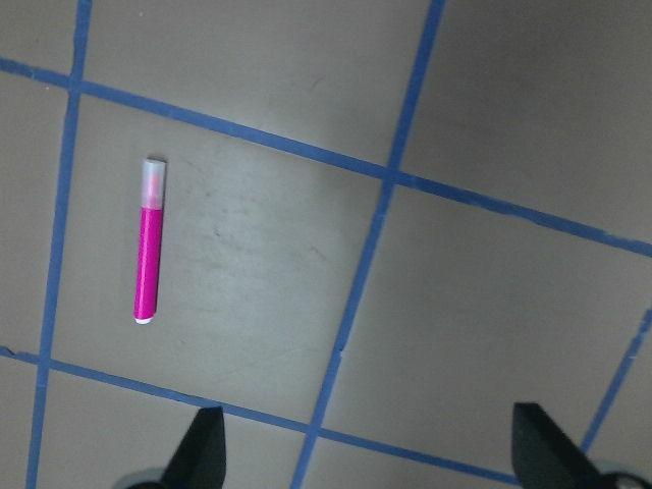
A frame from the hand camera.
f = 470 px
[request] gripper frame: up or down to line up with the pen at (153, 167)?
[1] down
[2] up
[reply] [2] up
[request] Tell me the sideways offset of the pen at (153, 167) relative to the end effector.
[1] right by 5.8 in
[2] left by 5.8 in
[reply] [2] left by 5.8 in
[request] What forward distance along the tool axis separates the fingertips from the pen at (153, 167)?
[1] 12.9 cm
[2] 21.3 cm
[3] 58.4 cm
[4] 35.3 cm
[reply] [2] 21.3 cm
